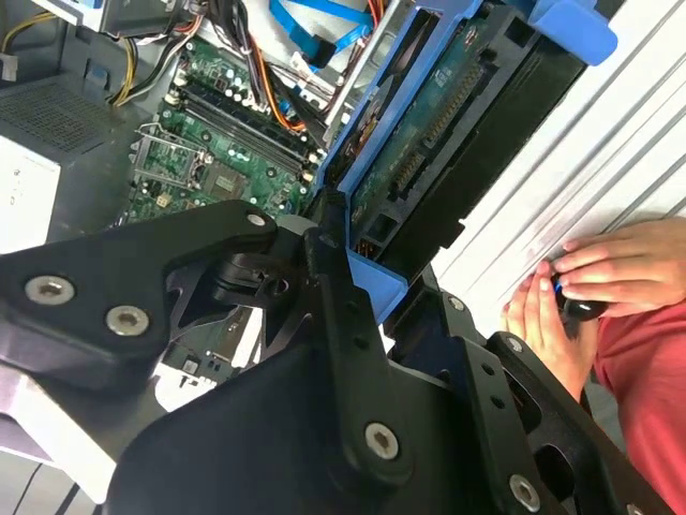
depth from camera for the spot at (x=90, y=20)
25.6 cm.
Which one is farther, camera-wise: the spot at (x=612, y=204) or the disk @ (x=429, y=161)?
The spot at (x=612, y=204).
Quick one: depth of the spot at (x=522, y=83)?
10.1 cm.
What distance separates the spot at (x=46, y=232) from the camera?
34.5 cm.
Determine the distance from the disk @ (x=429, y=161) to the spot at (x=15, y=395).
10.2 cm.
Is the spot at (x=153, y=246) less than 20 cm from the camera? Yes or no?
Yes.
